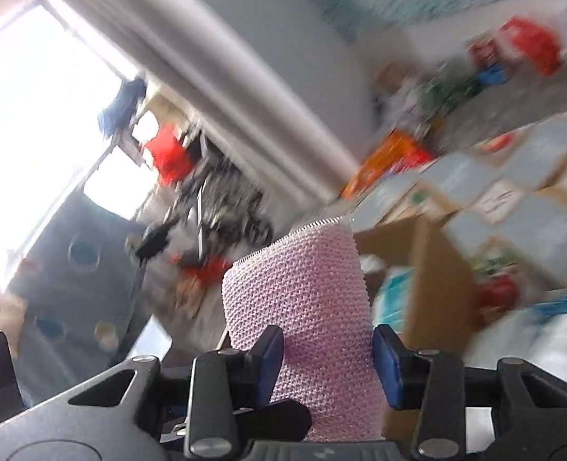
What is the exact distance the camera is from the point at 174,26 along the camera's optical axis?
1.59 meters

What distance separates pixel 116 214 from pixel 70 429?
9.680 feet

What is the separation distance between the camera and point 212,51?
1643 mm

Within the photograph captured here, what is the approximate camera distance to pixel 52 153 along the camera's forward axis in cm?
255.5

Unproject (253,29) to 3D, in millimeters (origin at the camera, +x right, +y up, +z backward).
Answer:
(-159, 927, -1603)

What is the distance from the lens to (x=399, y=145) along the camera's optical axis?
171.6 cm

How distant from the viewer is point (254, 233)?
91.67 inches

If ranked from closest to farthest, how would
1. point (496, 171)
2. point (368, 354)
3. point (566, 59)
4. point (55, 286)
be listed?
point (368, 354)
point (496, 171)
point (566, 59)
point (55, 286)

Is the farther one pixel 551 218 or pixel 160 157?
pixel 160 157

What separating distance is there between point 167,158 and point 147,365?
2.65 m

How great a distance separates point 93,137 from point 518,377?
3181mm

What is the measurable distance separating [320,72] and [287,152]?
438 millimetres

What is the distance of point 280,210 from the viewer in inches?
90.86

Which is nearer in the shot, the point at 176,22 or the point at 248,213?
the point at 176,22

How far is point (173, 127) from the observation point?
8.556ft

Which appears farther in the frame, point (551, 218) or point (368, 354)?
point (551, 218)

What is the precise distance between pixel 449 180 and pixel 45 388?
2609 millimetres

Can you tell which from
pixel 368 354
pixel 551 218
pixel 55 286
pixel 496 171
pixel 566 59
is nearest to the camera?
pixel 368 354

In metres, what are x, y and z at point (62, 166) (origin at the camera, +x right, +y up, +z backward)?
(-1.719, 0.511, -2.600)

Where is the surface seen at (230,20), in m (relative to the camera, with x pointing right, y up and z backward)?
(-0.261, 0.940, -1.539)

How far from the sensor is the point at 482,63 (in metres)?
1.55

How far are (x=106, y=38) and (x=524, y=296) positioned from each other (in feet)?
6.32

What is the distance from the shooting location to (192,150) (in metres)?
2.56
